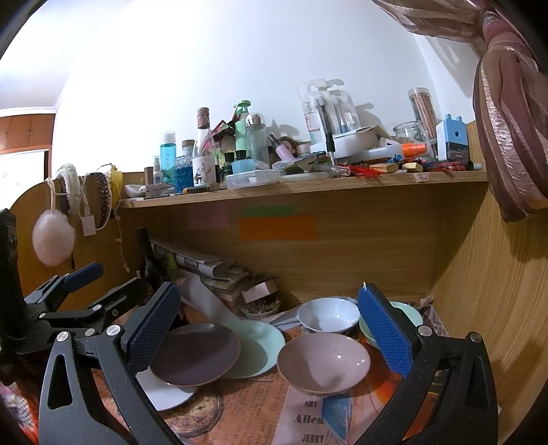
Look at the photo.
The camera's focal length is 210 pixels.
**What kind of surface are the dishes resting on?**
A patterned, reddish-brown surface

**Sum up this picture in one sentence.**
A black gripper with blue pads is facing a group of bowls and plates below a cluttered wooden shelf.

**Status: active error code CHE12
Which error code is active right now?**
The active error code is CHE12.

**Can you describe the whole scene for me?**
Several bowls and plates in muted colours sit on a patterned surface in front of a wooden panel, with papers and other odds and ends behind them. A wooden shelf above is crowded with bottles, jars and containers. Black gripper parts with blue pads reach in from the left and right edges.

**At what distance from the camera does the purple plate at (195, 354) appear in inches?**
14.9

